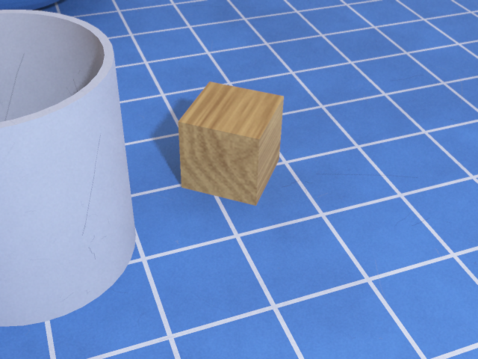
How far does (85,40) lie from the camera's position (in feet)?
0.707

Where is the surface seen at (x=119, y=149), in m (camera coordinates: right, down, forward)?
(-0.041, -0.010, 0.208)

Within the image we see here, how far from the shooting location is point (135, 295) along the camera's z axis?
22.3cm

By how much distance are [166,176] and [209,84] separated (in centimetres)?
4.6

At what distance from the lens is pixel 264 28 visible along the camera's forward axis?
40.0cm

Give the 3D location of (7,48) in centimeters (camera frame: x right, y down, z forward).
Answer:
(-8.7, -4.9, 22.8)

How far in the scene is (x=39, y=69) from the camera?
0.769 feet

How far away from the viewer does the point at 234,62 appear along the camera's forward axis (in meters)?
0.363

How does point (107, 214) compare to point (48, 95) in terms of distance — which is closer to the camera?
point (107, 214)

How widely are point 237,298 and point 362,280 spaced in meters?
0.048

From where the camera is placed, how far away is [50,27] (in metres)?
0.222

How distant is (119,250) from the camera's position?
0.224 metres

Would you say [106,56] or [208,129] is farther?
[208,129]

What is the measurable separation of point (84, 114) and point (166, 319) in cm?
8.0

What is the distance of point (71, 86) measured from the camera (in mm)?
235

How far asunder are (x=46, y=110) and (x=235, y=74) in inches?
7.61

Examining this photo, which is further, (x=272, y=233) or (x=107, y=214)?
(x=272, y=233)
